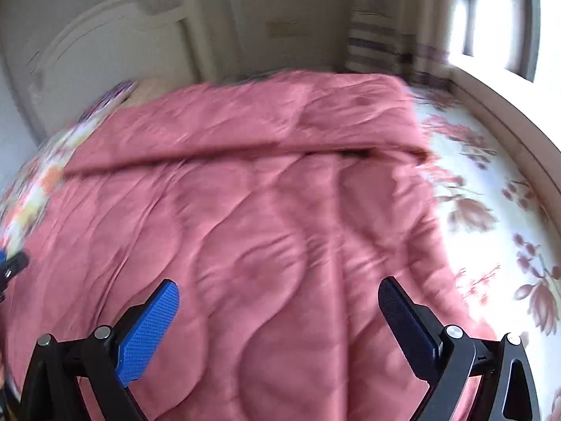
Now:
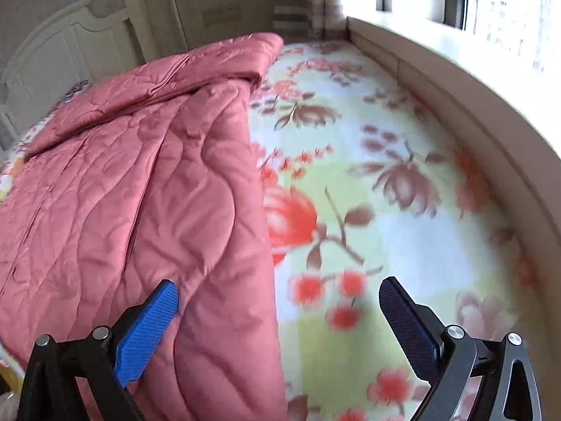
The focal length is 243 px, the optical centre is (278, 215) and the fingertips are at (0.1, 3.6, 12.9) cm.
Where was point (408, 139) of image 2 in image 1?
[541, 251]
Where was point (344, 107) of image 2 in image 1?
[495, 205]
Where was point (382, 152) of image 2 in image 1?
[529, 270]
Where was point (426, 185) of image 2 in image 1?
[552, 303]
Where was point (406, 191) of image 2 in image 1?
[543, 313]
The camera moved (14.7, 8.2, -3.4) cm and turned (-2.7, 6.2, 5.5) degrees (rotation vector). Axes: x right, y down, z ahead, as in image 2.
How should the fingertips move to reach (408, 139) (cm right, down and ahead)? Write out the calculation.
Same point in image 1: (541, 251)
Lens distortion: too large to triangulate
Depth ≈ 20.8 cm
Right of the camera ≈ 12.9 cm
Down from the camera ≈ -7.6 cm
Offset = (right, down, depth) - fingertips = (12.9, -7.6, 20.8) - (0.1, 3.6, 12.9) = (12.8, -11.2, 7.9) cm
If I closed now, would that point be between the fingertips? no
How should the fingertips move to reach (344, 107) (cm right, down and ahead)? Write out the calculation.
Same point in image 1: (495, 205)
Lens distortion: too large to triangulate
Depth ≈ 25.9 cm
Right of the camera ≈ 7.8 cm
Down from the camera ≈ -12.8 cm
Offset = (right, down, depth) - fingertips = (7.8, -12.8, 25.9) - (0.1, 3.6, 12.9) = (7.7, -16.4, 13.0) cm
If I closed now, would that point be between the fingertips? no
